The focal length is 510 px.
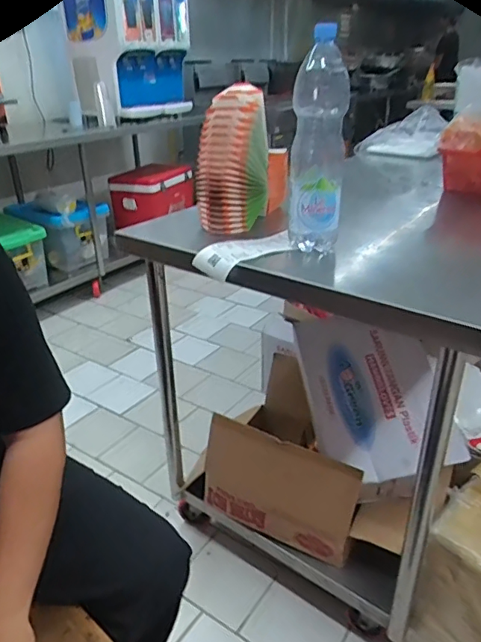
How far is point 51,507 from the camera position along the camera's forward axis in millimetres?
646

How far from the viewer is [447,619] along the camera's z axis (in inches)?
36.48

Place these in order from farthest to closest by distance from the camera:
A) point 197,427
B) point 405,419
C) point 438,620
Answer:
point 197,427
point 405,419
point 438,620

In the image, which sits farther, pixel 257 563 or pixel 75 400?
pixel 75 400

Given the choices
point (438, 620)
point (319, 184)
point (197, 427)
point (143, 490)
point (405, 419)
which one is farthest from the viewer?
point (197, 427)

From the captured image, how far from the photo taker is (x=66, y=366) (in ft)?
7.536

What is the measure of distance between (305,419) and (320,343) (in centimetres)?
30.2

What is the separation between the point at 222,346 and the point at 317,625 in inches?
52.46

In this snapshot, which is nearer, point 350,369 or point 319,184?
point 319,184

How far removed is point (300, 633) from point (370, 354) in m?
0.667

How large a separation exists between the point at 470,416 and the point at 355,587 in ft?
1.571

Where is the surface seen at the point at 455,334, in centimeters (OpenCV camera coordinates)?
(28.0, 1.8, 66.8)

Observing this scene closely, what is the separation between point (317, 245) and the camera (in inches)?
35.68

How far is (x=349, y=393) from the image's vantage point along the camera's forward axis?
1.186 metres

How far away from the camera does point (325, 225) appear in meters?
0.880

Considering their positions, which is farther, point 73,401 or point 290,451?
point 73,401

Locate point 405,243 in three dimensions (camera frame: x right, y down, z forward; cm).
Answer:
(35.7, -16.7, 110.7)

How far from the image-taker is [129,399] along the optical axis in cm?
199.6

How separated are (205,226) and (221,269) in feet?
0.634

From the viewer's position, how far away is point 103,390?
6.884ft

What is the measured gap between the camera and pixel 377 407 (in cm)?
116.0

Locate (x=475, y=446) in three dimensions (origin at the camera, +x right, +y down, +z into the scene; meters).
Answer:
(0.543, 0.291, 1.186)

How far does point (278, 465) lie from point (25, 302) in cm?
64.7
